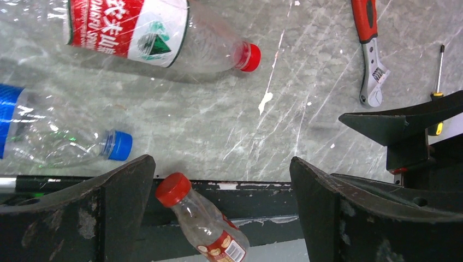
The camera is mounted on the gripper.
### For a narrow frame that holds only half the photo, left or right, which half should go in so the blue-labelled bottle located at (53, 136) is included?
Left

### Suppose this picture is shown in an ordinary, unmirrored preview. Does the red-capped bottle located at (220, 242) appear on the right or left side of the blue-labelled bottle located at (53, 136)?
Right

